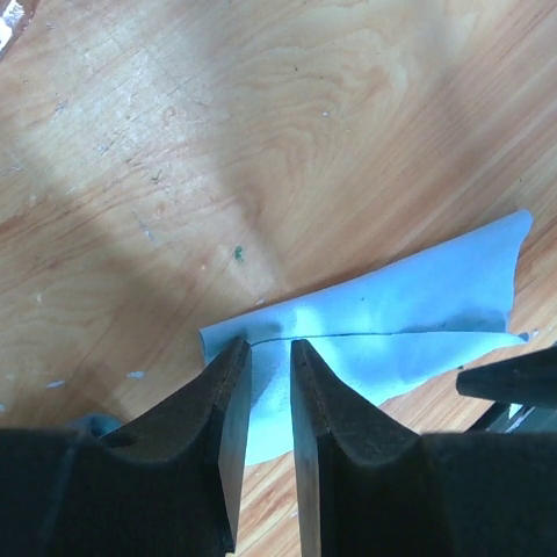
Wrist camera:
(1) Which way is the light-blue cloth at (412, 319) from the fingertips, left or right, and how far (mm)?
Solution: right 53
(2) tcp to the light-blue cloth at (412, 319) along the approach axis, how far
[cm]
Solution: 2.7
